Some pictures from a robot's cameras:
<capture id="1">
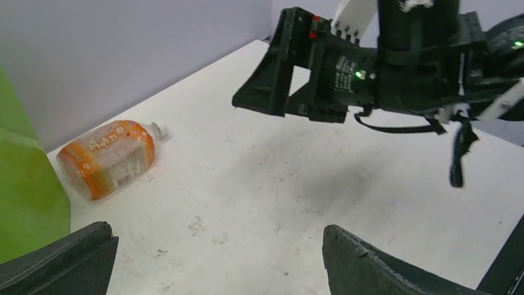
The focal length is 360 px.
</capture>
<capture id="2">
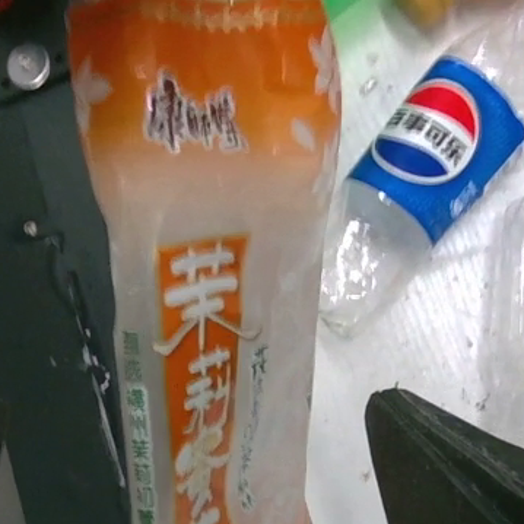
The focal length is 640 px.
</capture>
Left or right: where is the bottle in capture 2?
Right.

